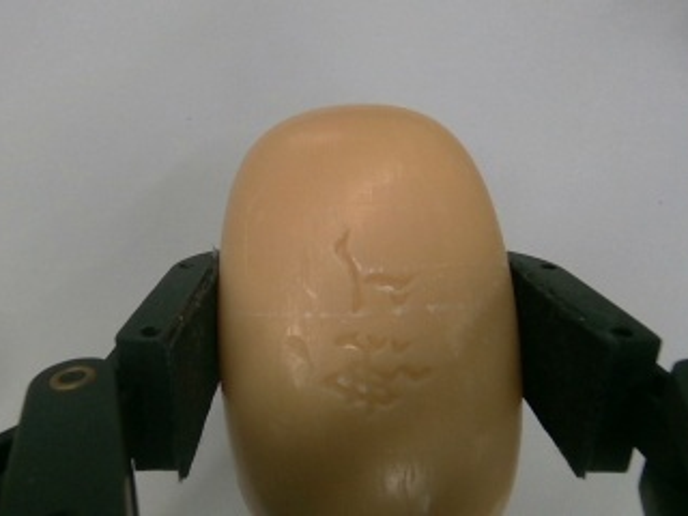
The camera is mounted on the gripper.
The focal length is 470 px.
farther from camera: the soap at column 366, row 312 than pixel column 256, row 136? True or false?
=> False
Guess how far pixel column 250, row 342 is from the lens. Reply in plain English.
=> Its depth is about 7.8cm.
closest to cam between pixel column 323, row 276 and pixel column 134, row 69? Reply in plain English.
=> Pixel column 323, row 276 sits closer.
Is distance camera to pixel column 603, row 123 smaller than 11cm? True or false?
=> False
Checking: how far is pixel column 381, row 46 from my camera right now? Reply in plain English.
=> That's 18.3cm.
